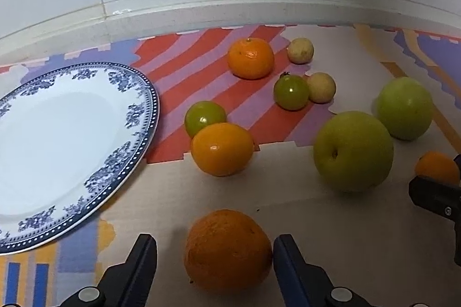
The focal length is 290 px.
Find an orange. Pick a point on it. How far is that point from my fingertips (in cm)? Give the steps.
Where the fingertips would meet: at (213, 242), depth ≈ 13.1 cm
Orange: at (226, 251), depth ≈ 11.1 cm
Forward = object depth − fingertip depth = 11.1 − 13.1 = -2.0 cm
Right of the fingertips ≈ 0.5 cm
Down from the fingertips ≈ -0.1 cm
Distance = √(forward² + right² + down²) = √((-2.0)² + 0.5² + (-0.1)²) = 2.1 cm
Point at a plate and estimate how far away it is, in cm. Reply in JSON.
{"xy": [54, 149], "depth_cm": 20.5}
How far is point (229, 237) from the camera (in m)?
0.113
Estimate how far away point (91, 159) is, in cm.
19.1
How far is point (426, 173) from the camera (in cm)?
14.9
